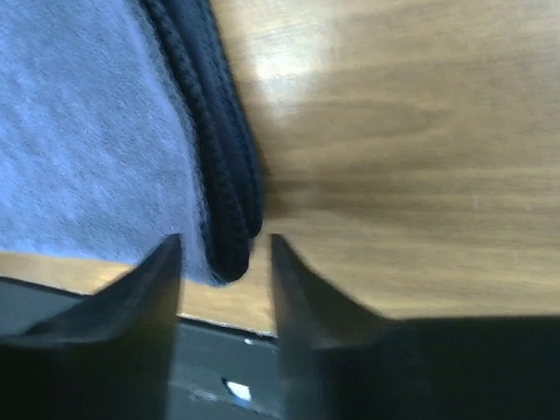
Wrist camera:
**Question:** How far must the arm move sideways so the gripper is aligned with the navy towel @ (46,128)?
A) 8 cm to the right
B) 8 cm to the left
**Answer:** B

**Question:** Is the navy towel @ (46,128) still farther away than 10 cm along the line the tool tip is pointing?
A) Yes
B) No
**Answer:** B

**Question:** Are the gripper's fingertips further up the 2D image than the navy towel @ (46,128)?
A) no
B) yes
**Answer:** A

